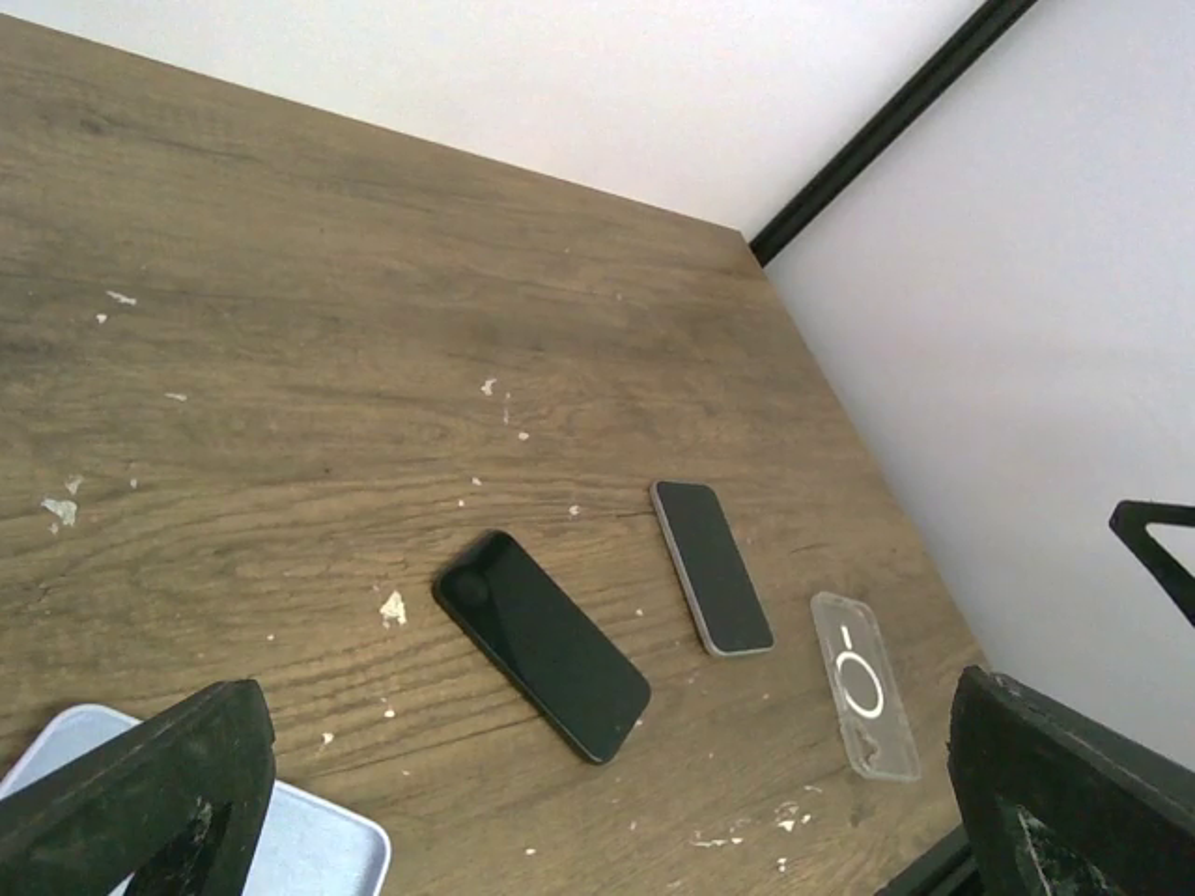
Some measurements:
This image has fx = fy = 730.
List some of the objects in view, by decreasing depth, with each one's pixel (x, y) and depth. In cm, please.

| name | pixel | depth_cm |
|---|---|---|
| clear phone case | [878, 740] | 58.3 |
| black smartphone | [719, 592] | 55.6 |
| black smartphone | [493, 590] | 44.3 |
| white plastic tray | [309, 846] | 31.9 |

